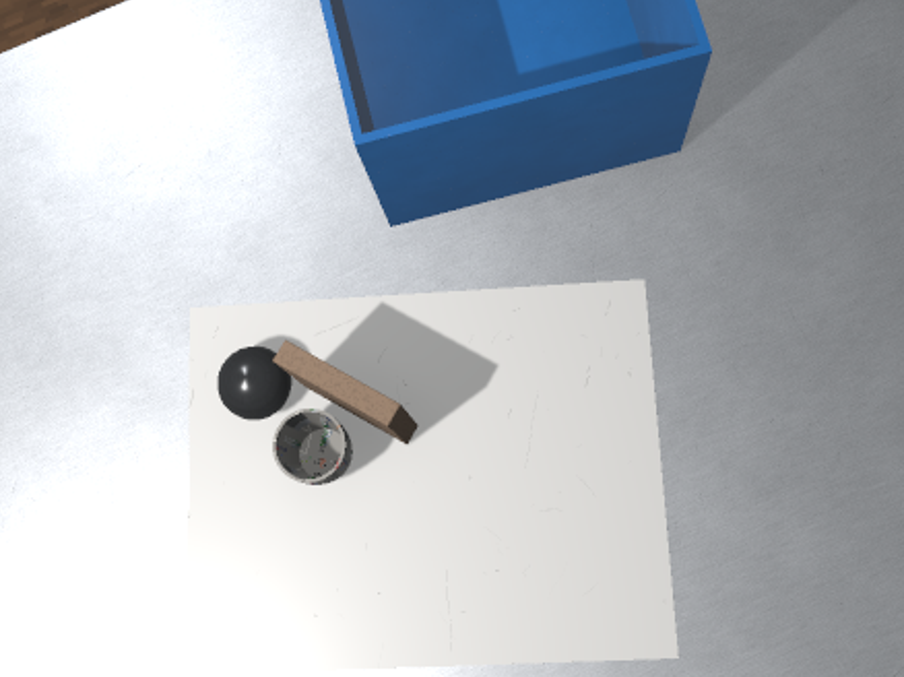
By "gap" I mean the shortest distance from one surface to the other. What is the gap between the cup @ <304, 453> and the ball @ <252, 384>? roughly 22 mm
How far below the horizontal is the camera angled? roughly 78°
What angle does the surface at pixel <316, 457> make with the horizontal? roughly 0°
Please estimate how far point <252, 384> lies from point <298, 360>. roughly 95 mm
